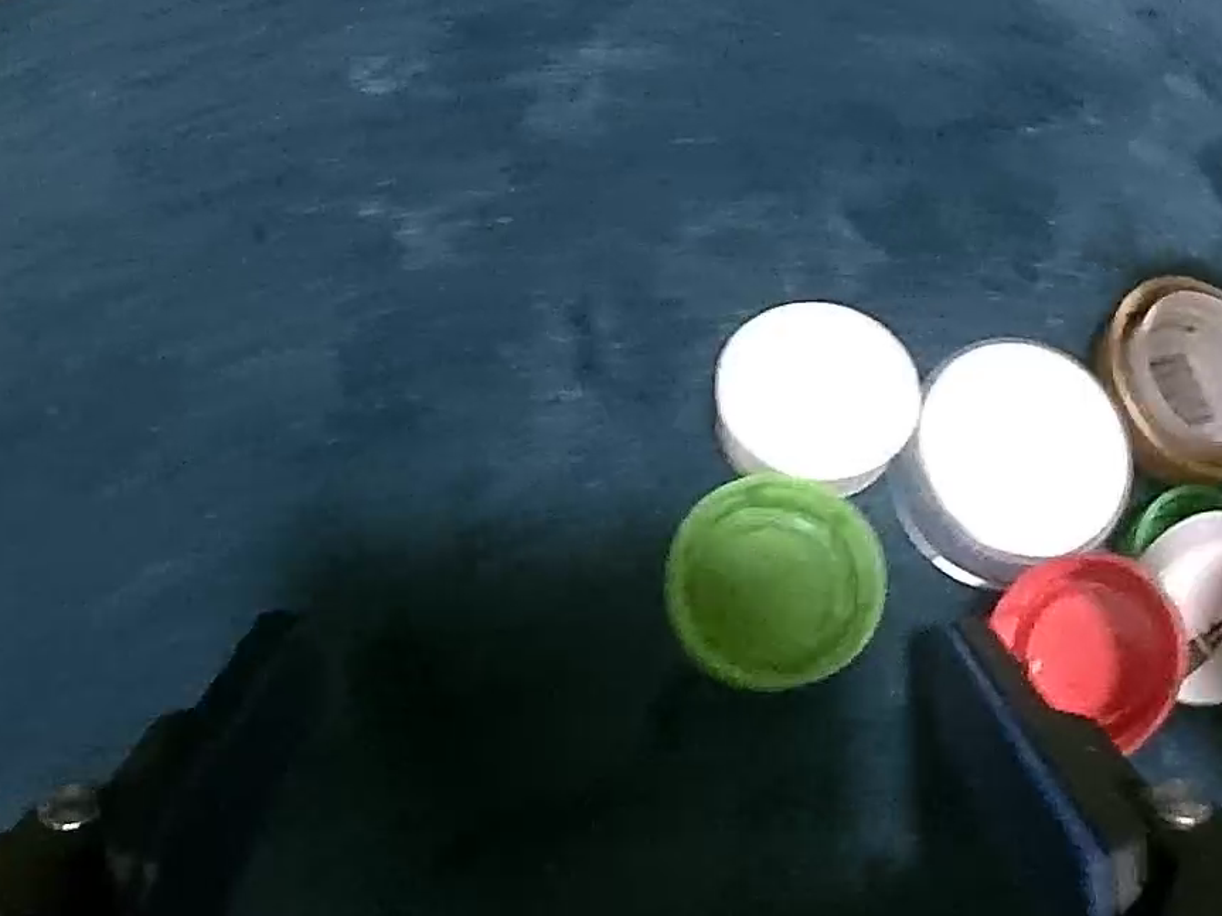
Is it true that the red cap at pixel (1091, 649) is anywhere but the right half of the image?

no

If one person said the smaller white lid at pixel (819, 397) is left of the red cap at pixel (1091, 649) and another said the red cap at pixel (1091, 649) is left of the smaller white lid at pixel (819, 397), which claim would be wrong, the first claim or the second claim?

the second claim

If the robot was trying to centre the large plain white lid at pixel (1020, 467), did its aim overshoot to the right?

no

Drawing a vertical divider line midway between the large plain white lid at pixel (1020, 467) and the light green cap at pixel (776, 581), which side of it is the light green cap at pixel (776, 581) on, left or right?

left

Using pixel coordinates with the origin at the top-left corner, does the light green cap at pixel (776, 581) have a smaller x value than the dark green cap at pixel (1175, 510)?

yes

